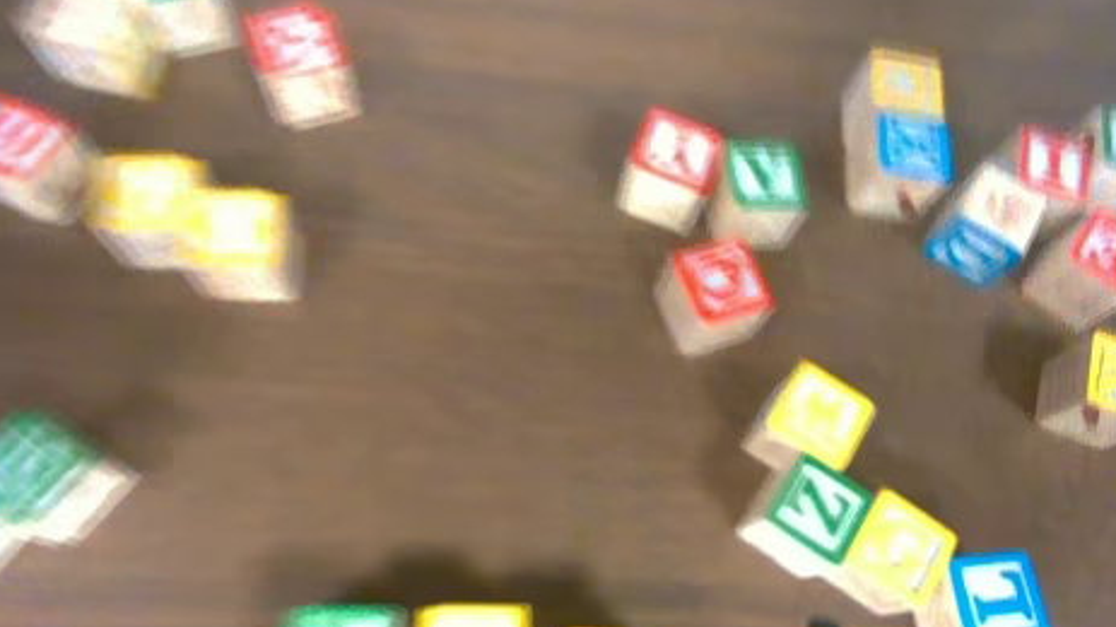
Seen from the camera, is the motion left or right when the hand shifts sideways from where the green-topped cube at (314, 620) is to where the yellow-faced cube at (818, 413) is?
1. right
2. left
1.
To carry the yellow-faced cube at (818, 413) over to the green-topped cube at (314, 620), should the arm head toward the right side of the frame?
1. yes
2. no
2.
Does a band rising from the image's bottom edge touch the yellow-faced cube at (818, 413) before it touches the green-topped cube at (314, 620)?
1. no
2. yes
1.
